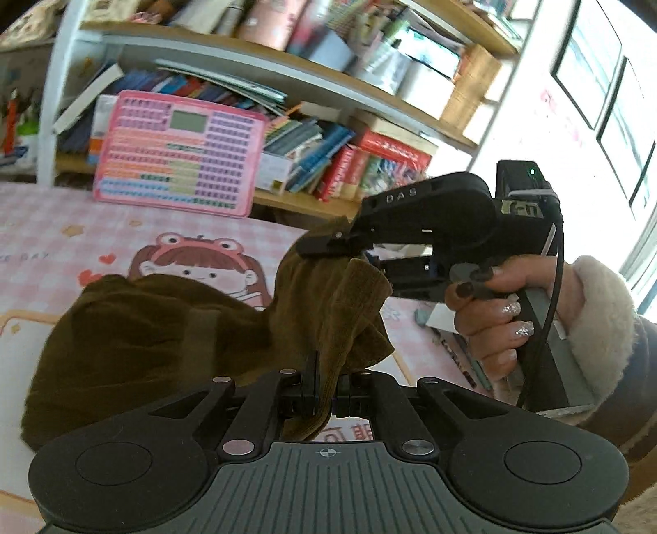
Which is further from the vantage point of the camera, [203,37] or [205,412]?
[203,37]

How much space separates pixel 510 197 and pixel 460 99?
622mm

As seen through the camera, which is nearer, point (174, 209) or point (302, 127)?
point (174, 209)

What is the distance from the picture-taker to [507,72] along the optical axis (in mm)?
536

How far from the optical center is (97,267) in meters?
0.32

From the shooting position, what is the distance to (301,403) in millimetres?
96

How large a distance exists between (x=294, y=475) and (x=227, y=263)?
0.42 meters

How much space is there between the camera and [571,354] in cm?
12.7

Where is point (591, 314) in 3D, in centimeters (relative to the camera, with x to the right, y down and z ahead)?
(14.7, 1.8, 12.5)

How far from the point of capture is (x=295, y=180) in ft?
2.19

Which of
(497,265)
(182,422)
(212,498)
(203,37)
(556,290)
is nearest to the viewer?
(212,498)

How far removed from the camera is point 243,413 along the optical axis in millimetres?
73

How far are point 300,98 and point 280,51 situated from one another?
0.20 m

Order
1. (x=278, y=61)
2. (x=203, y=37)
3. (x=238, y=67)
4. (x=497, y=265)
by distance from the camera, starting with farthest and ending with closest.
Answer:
(x=238, y=67) > (x=278, y=61) > (x=203, y=37) > (x=497, y=265)

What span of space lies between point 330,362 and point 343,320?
0.02 m

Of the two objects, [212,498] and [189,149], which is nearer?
[212,498]

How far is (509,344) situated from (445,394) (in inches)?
3.35

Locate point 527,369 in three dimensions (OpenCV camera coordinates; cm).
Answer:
(10.6, 4.6, 13.5)

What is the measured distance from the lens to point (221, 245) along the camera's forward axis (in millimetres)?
470

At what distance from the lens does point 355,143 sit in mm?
678

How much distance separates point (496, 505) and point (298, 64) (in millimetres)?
606

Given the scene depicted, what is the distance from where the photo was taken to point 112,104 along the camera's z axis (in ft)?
1.27

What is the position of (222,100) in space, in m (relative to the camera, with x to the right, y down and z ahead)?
(-0.212, -0.362, 0.503)
